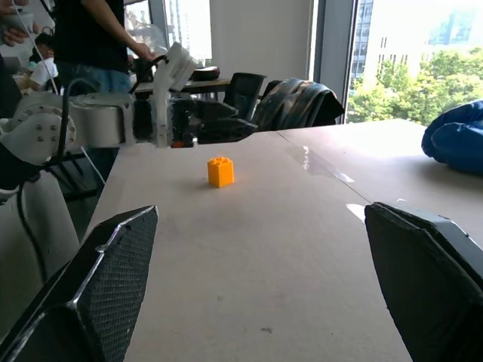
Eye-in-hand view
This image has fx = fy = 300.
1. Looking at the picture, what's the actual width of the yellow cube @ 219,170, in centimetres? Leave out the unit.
4.2
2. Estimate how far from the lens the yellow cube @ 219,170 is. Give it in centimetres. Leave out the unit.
47.8
